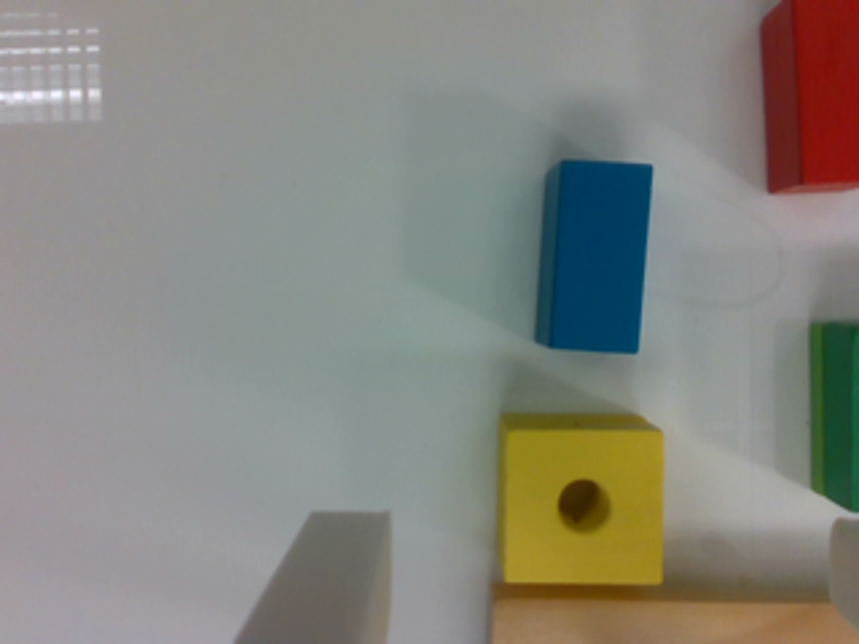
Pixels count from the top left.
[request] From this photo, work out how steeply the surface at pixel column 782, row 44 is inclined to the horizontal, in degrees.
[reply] 89
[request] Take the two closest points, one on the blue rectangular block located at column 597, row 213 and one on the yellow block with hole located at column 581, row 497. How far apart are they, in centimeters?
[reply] 2.3
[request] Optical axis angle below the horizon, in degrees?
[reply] 86
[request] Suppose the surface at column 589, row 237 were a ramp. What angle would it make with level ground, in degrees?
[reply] 2
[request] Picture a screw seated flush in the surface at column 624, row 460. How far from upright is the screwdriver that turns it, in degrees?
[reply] 2
